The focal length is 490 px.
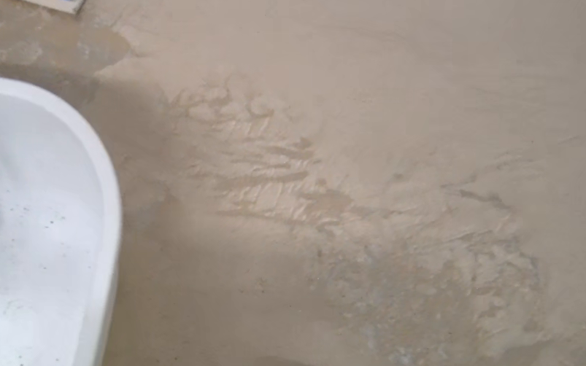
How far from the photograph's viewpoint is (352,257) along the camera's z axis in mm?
226

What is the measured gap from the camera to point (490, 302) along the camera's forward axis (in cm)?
22.8

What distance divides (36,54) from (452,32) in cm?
20.8

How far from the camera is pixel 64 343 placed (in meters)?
0.186

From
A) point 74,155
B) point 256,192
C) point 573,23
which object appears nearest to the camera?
point 74,155

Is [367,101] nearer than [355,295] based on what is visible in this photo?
No

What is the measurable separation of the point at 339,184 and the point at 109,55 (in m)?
0.130

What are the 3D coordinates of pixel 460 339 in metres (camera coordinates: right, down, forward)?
(0.066, 0.061, 0.219)

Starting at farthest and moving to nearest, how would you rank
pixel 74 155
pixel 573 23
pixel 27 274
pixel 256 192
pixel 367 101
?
1. pixel 573 23
2. pixel 367 101
3. pixel 256 192
4. pixel 27 274
5. pixel 74 155

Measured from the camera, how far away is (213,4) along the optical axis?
27.0cm

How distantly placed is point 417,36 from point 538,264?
115mm

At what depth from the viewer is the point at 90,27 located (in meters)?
0.254

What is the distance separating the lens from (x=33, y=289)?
19.3 centimetres

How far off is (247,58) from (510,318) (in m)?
0.160

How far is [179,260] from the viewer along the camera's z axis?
0.693ft

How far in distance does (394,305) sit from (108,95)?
0.528 feet

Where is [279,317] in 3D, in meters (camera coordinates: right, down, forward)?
(-0.006, 0.053, 0.209)

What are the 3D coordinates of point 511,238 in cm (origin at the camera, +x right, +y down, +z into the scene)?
(8.9, 2.4, 24.1)

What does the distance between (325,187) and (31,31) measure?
0.170m

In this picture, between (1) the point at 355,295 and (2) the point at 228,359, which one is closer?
(2) the point at 228,359

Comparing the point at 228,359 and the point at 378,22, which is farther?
the point at 378,22

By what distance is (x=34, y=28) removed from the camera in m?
0.249

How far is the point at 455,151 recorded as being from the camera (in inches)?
10.03
